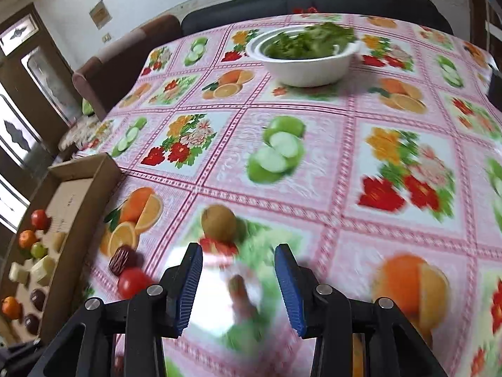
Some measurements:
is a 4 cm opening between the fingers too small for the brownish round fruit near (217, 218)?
no
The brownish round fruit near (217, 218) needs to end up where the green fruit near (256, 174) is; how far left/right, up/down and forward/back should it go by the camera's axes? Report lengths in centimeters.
right: 3.1 cm, then up: 3.4 cm, then forward: 3.9 cm
